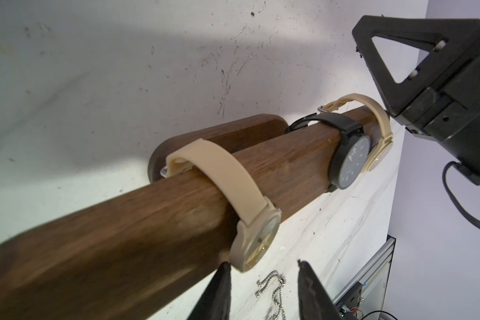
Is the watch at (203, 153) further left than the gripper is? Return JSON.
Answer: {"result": true}
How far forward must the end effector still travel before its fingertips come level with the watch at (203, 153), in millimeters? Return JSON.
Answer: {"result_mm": 14}
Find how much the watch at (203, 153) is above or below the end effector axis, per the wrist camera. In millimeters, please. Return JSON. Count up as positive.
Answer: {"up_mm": 52}
